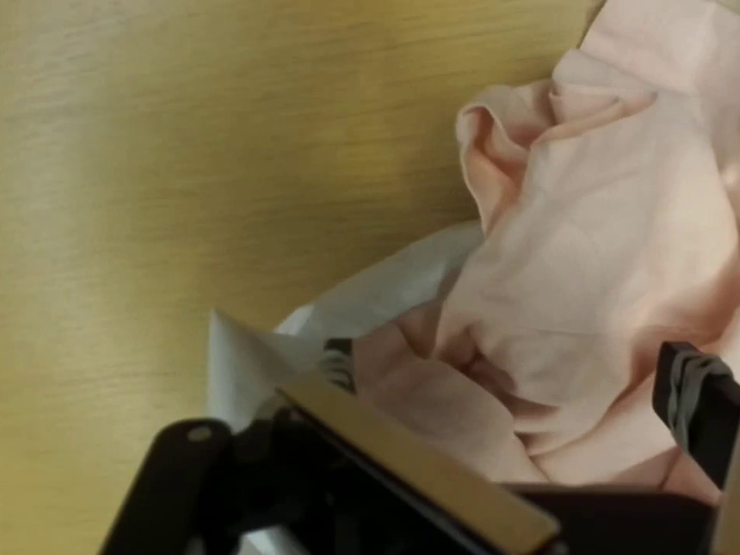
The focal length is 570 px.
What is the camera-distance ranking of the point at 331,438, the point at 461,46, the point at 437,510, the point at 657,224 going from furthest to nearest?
1. the point at 461,46
2. the point at 657,224
3. the point at 331,438
4. the point at 437,510

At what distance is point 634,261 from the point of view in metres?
0.186

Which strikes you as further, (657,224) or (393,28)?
(393,28)

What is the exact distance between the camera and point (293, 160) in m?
0.229

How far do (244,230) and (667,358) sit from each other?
0.167m

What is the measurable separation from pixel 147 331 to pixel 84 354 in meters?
0.036

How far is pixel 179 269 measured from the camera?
0.251 meters

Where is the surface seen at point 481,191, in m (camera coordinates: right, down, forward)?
(0.038, -0.029, 0.191)

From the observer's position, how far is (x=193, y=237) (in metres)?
0.246

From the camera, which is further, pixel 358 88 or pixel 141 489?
pixel 358 88

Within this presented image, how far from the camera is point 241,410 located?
0.165m

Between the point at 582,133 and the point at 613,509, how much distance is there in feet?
0.413

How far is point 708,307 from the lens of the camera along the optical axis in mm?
191

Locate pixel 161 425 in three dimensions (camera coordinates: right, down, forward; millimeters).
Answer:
(-99, 71, 276)

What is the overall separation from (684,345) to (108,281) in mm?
230

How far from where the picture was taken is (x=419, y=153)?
22.0 cm

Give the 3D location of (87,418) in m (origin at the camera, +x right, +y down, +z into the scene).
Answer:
(-0.137, 0.068, 0.282)

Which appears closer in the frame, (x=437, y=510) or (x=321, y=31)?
(x=437, y=510)

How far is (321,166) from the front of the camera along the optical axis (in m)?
0.228

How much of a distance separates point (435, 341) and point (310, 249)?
2.68 inches

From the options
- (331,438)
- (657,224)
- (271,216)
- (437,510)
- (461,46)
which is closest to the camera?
(437,510)

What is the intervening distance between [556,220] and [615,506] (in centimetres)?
11.5

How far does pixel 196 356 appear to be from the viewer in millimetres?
262
